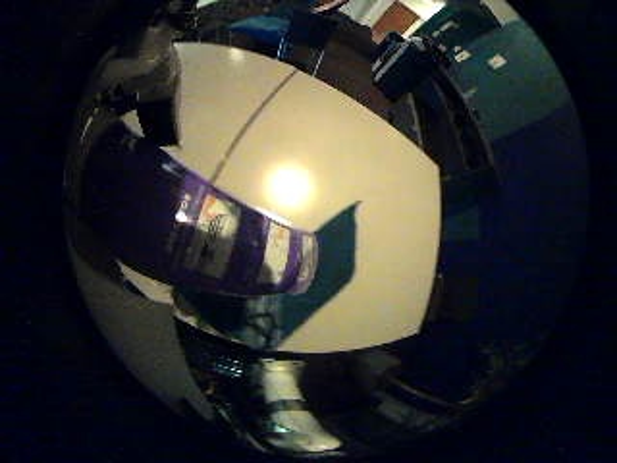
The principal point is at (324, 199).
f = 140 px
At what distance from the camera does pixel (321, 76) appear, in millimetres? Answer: The depth is 1640 mm.
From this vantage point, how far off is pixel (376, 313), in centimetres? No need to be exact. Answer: 34 cm from the camera.
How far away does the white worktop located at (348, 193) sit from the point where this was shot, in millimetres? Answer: The camera is 393 mm from the white worktop located at (348, 193).
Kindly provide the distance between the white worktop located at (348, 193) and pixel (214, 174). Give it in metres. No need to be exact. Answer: Best guess: 0.33 m.
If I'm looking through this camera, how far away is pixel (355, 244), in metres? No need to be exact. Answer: Looks like 0.35 m.
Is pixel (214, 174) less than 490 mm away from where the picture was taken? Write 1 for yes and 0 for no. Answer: 1
